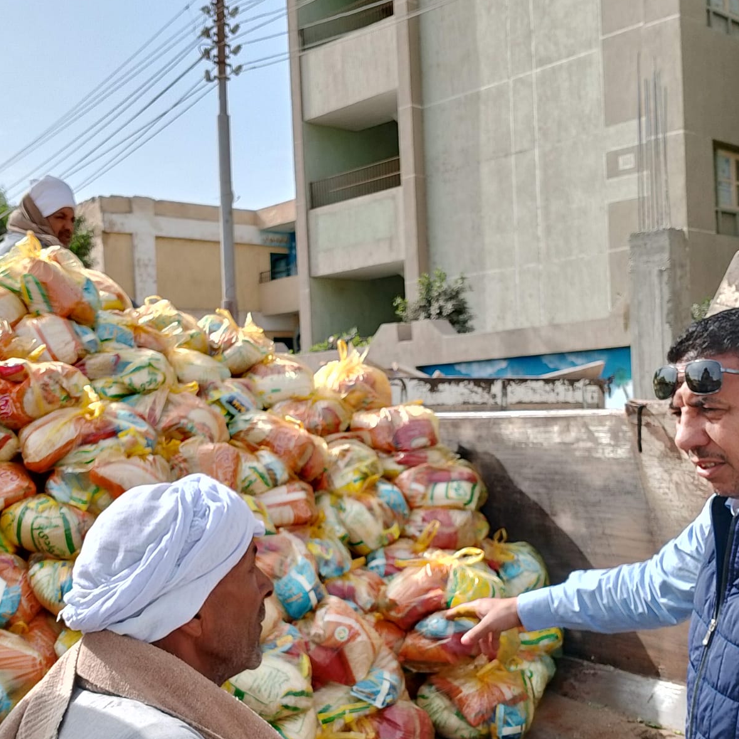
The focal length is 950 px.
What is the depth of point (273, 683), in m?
3.307
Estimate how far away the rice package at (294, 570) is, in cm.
376.8
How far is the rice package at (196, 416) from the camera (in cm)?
411.3
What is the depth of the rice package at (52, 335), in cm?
404.7
